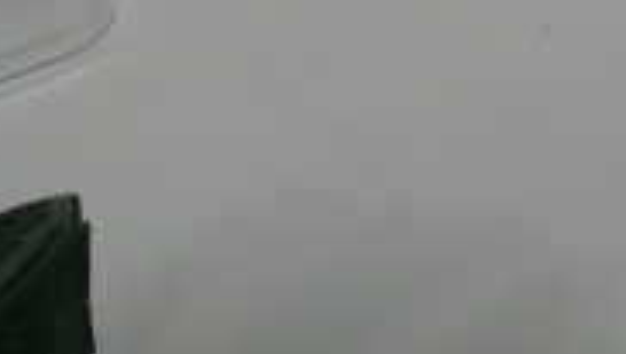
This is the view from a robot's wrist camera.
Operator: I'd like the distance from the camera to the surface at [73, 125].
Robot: 0.196 metres
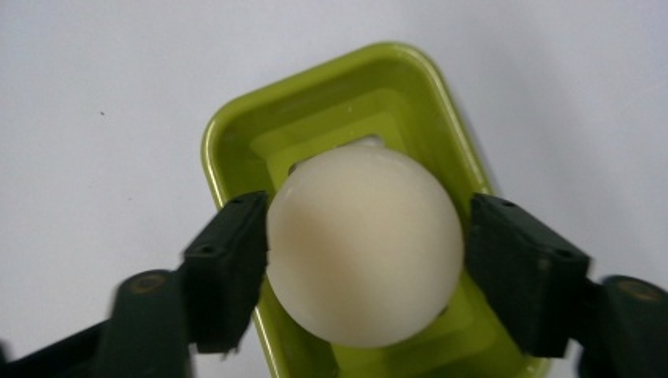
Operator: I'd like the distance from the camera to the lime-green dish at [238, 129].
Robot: 0.128 metres
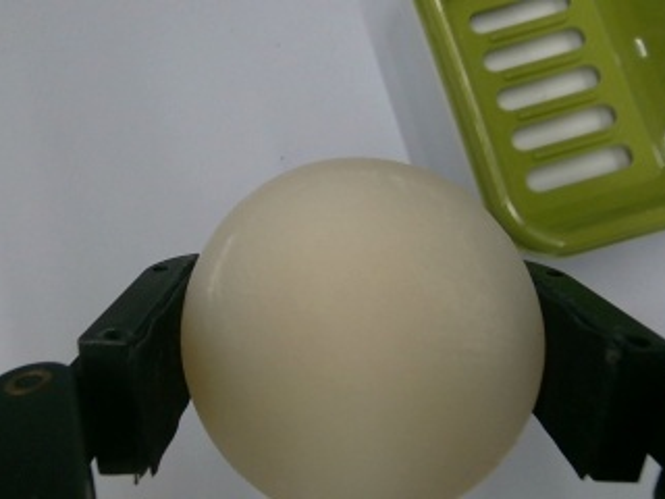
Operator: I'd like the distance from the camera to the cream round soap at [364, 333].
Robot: 0.073 metres
